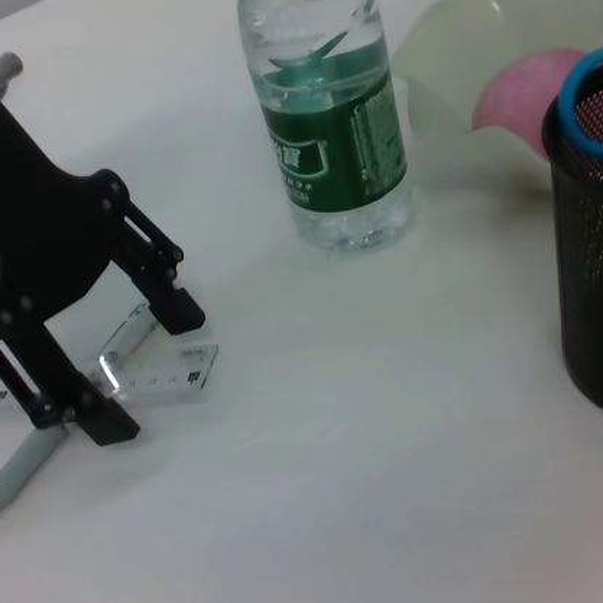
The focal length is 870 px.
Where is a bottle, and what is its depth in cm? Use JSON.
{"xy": [328, 109], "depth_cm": 36.9}
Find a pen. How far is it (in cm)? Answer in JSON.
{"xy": [22, 472], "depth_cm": 36.5}
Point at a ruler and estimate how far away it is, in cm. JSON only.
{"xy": [168, 373], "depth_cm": 38.9}
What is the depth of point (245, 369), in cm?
38.7
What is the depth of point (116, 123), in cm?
59.6
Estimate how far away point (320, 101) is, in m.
0.367
